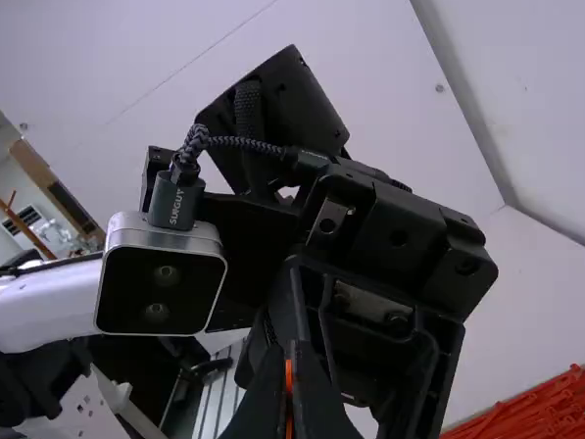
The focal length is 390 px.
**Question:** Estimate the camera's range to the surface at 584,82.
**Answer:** approximately 48.2 cm

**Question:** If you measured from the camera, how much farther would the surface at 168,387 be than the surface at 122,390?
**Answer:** approximately 119.3 cm

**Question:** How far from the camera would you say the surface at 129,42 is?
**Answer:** approximately 70.2 cm

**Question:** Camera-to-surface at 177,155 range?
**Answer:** approximately 13.2 cm

